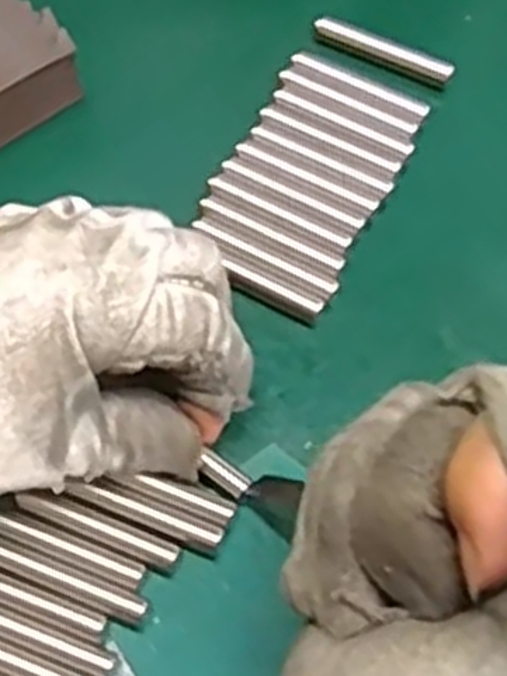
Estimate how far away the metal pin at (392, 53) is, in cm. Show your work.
Edge pixels: (313, 24), (450, 79)
Actual size ≈ 4.9 cm
Size in pixels = sqrt((450 - 313)^2 + (79 - 24)^2) = 148 px
Focal length ≈ 1050 px
Distance from the camera = focal length * actual size / size in pixels = 1050 * 4.9 / 148 = 34.8 cm
